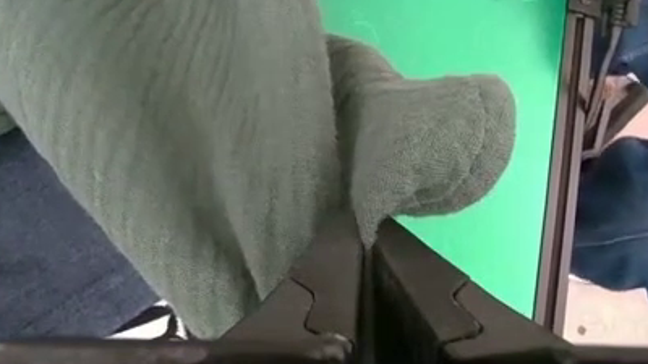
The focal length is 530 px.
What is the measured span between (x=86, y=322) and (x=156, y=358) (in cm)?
17.9

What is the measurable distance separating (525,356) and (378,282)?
45mm

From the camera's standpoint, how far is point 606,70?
31.6cm

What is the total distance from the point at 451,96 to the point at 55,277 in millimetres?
159

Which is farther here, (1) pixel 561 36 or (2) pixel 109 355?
(1) pixel 561 36

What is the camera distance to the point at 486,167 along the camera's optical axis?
10.6 cm

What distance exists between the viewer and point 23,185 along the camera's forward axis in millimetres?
189

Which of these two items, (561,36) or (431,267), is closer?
(431,267)

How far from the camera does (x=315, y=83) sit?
11.8 centimetres

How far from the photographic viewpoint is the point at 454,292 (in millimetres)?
72

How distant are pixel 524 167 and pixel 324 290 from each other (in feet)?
0.883

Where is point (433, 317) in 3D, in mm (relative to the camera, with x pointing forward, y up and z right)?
(65, -16, 13)

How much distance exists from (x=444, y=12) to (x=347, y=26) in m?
0.061

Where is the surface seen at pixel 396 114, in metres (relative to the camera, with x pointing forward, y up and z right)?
(0.110, 0.014, 0.015)

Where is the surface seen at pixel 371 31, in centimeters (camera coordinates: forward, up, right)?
(29.7, 8.7, 2.7)

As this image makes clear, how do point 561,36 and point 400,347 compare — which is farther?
point 561,36

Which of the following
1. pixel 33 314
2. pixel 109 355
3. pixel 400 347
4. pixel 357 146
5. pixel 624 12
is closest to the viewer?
pixel 109 355

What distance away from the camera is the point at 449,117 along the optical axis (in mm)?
105

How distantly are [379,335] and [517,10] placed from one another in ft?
0.944

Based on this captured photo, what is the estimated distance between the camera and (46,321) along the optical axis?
18.6cm

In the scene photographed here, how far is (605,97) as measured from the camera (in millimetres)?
329

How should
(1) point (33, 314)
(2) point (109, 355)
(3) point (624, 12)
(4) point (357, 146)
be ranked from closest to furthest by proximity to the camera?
(2) point (109, 355), (4) point (357, 146), (1) point (33, 314), (3) point (624, 12)

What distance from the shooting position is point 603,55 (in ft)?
1.027
